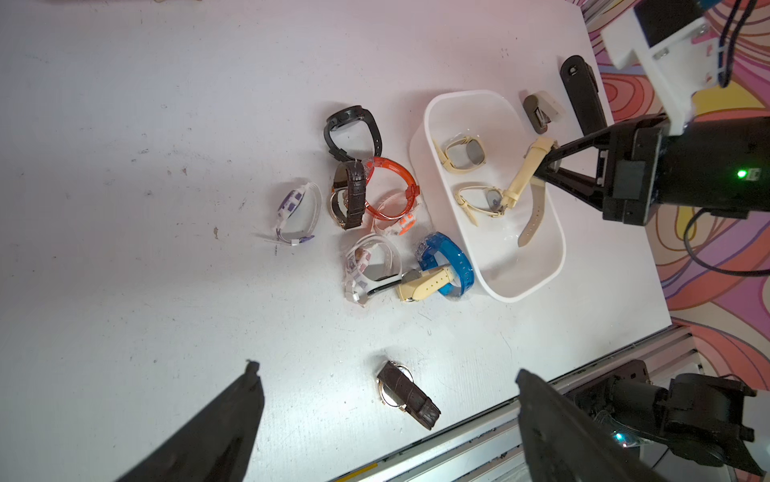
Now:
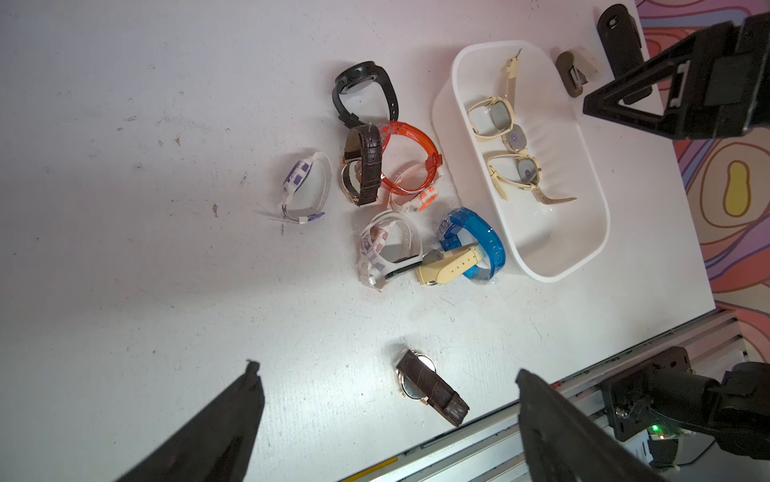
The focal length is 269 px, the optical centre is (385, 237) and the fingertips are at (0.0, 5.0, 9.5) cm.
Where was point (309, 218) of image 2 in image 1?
[300, 240]
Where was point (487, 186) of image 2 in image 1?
[453, 214]
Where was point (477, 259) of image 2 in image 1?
[449, 278]
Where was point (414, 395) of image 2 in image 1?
[393, 402]
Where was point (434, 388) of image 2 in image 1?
[410, 394]
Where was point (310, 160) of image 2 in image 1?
[303, 189]
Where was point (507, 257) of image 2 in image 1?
[475, 277]
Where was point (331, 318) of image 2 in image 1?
[318, 331]
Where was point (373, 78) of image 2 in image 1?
[360, 119]
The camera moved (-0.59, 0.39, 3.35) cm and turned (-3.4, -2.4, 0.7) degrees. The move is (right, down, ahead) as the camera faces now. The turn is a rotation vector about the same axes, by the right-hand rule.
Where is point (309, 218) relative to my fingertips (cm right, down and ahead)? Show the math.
Same point in image 1: (300, 240)
Lens distortion: small
With the camera's turn undone = (300, 240) rotated by (3.4, 2.4, -0.7) degrees = (312, 225)
Disparity in y = 225 - 218 = 7 px, too small to triangulate
Depth: about 24.2 cm
Right of the camera = (x - centre x) * depth / focal length = (309 - 385) * 24.2 / 269 = -6.8 cm
Down from the camera = (y - centre y) * depth / focal length = (218 - 237) * 24.2 / 269 = -1.7 cm
From the fingertips = (right, down, depth) - fingertips = (-6.8, -1.7, 24.2) - (0.0, 5.0, 9.5) = (-6.8, -6.7, 14.7) cm
Between the fingers? no
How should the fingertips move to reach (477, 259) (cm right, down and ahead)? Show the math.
Same point in image 1: (449, 278)
Lens distortion: small
With the camera's turn undone = (449, 278) rotated by (3.4, 2.4, -0.7) degrees = (461, 261)
Disparity in x = 461 - 477 = -16 px
Pixels from centre = 461 - 385 = 76 px
Depth = (focal length * move right - pixels from centre * move ahead) / disparity = (269 * (-0.59) - 76 * 3.35) / (-16) = (-158.71 - 254.6) / (-16) = -413.31 / (-16) = 25.8 cm
Right of the camera = (x - centre x) * depth / focal length = (477 - 385) * 25.8 / 269 = 8.8 cm
Down from the camera = (y - centre y) * depth / focal length = (259 - 237) * 25.8 / 269 = 2.1 cm
From the fingertips = (right, down, depth) - fingertips = (8.8, 2.1, 25.8) - (0.0, 5.0, 9.5) = (8.8, -2.9, 16.3) cm
Between the fingers? no
